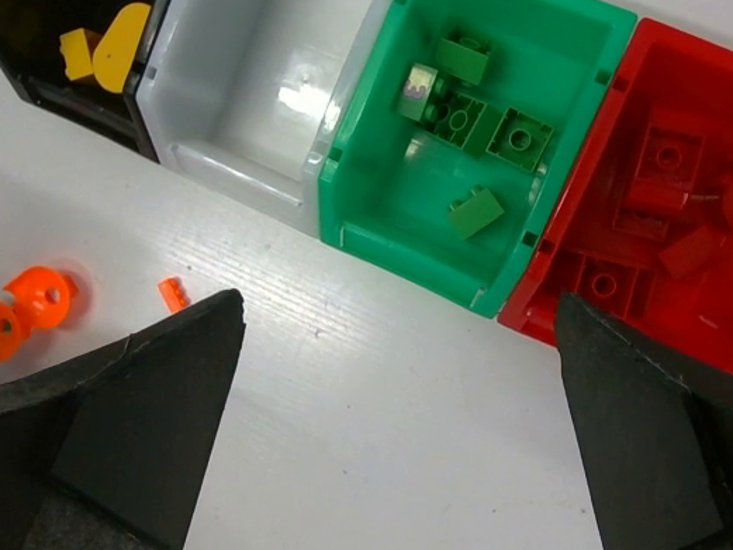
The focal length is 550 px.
When the red container at (716, 163) is dragged toward the photo's centre, which side of it leads, left or right? -> Left
Where would you grab the red container at (716, 163), its right or left side, to pull it out toward the nearest side edge of the image? -> Right
